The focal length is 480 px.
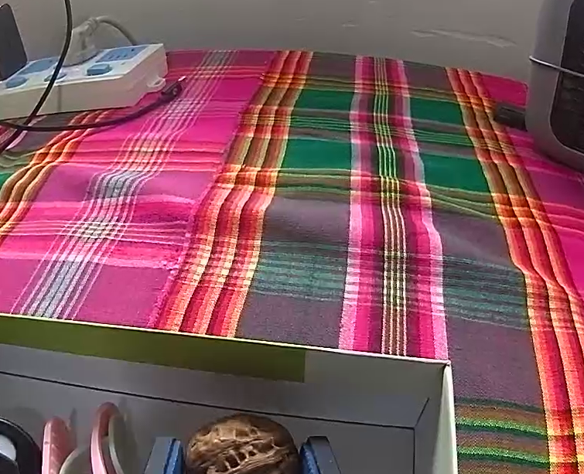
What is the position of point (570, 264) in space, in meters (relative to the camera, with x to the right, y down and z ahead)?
(0.131, 0.007, 0.196)

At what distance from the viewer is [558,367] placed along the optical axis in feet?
0.50

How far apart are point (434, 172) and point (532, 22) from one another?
299 millimetres

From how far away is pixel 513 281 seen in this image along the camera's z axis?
0.18 m

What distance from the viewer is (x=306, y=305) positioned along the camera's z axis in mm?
175

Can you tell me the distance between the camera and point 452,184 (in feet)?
0.79

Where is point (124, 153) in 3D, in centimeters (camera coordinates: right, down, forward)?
(-9.6, -5.2, 26.6)

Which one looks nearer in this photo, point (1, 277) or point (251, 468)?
point (251, 468)

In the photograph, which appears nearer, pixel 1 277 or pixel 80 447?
pixel 80 447

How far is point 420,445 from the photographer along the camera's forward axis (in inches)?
4.86

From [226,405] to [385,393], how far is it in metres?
0.05

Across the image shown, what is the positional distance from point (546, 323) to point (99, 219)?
0.672 ft

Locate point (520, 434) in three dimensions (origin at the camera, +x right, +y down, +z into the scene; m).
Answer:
(0.077, 0.060, 0.133)

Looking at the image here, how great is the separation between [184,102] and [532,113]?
0.23m

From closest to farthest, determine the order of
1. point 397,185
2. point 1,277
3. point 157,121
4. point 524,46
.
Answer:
point 1,277
point 397,185
point 157,121
point 524,46

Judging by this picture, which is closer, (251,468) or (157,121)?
(251,468)

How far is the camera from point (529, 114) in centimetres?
26.9

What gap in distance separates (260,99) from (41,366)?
0.770ft

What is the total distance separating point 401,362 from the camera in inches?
4.51

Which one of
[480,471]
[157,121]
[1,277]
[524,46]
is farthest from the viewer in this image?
[524,46]

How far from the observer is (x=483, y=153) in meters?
0.27

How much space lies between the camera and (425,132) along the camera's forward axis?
0.28 m

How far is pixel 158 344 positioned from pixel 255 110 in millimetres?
214
